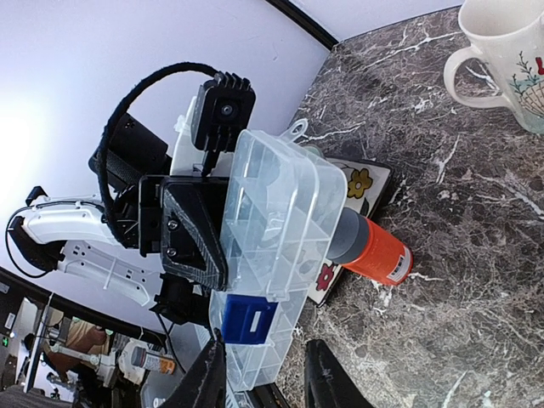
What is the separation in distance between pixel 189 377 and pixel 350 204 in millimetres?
369

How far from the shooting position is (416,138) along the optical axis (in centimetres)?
35.8

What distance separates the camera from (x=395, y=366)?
0.807 ft

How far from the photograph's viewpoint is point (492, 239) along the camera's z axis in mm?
221

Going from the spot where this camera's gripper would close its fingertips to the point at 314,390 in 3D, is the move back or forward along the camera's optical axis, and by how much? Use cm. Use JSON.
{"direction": "back", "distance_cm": 2.1}

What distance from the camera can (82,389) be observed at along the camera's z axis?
2555 mm

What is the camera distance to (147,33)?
0.591 m

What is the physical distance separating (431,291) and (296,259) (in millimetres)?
232

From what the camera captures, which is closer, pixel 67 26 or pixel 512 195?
pixel 512 195

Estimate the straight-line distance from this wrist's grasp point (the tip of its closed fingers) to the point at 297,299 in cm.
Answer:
2.5

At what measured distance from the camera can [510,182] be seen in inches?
8.73

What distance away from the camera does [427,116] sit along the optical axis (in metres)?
0.353

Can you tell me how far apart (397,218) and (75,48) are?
2.482 ft

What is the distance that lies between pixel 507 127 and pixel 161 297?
578mm

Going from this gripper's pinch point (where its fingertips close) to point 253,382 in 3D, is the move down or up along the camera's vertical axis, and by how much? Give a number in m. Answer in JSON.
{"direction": "down", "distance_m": 0.040}

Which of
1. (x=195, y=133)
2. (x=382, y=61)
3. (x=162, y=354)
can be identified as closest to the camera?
(x=195, y=133)

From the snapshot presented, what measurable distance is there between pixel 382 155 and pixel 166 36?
0.578 m

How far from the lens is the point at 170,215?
0.618ft

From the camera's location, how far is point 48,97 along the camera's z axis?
53.1 centimetres

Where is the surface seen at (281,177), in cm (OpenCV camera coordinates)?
(0.6, -1.0, 10.2)

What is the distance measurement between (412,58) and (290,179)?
1.591 feet

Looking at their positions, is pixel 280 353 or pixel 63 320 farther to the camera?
pixel 63 320

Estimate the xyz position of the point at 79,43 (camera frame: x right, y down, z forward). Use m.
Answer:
(-0.444, -0.387, 0.530)

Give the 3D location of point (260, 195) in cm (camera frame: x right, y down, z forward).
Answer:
(-0.1, -0.4, 12.1)

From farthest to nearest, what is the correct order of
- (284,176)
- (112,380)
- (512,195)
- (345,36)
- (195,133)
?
1. (112,380)
2. (345,36)
3. (512,195)
4. (195,133)
5. (284,176)

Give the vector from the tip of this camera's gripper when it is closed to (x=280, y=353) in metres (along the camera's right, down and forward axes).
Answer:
(0.007, 0.017, 0.030)

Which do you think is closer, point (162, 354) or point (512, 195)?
point (512, 195)
